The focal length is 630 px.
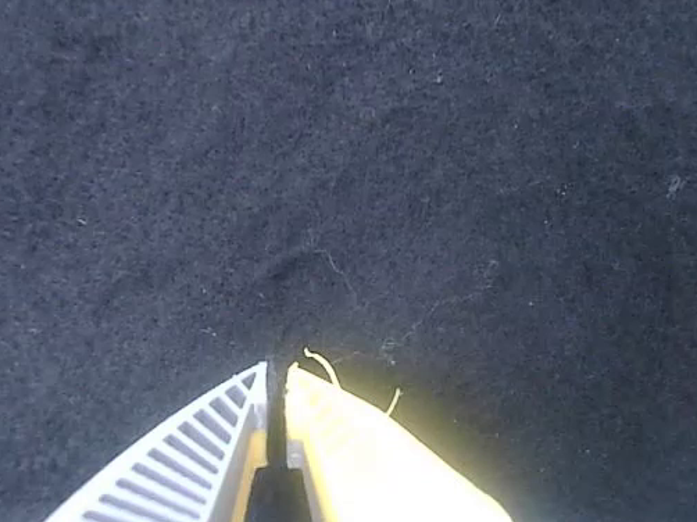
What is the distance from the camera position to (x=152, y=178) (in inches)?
5.70

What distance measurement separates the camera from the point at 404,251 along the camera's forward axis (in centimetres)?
14.6

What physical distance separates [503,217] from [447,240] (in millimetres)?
14

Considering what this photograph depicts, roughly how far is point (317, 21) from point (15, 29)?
72 millimetres

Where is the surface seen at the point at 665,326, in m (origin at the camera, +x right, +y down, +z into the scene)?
(0.077, 0.016, 0.153)

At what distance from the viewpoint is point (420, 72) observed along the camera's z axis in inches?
5.99

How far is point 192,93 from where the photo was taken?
14.8 cm

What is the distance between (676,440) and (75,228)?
0.149 meters

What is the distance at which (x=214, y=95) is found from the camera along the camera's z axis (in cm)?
14.9

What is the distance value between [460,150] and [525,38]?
1.22 inches

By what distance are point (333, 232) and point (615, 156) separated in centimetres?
6.8

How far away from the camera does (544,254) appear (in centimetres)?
14.7

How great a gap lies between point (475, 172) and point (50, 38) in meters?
0.108

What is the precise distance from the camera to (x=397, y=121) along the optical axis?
15.1cm

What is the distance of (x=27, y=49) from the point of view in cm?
15.1

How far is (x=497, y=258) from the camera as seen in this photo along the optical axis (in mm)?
147

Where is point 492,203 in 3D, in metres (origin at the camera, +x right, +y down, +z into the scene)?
(0.034, -0.014, 0.150)

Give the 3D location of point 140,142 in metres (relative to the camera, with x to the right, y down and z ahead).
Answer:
(-0.048, -0.028, 0.145)
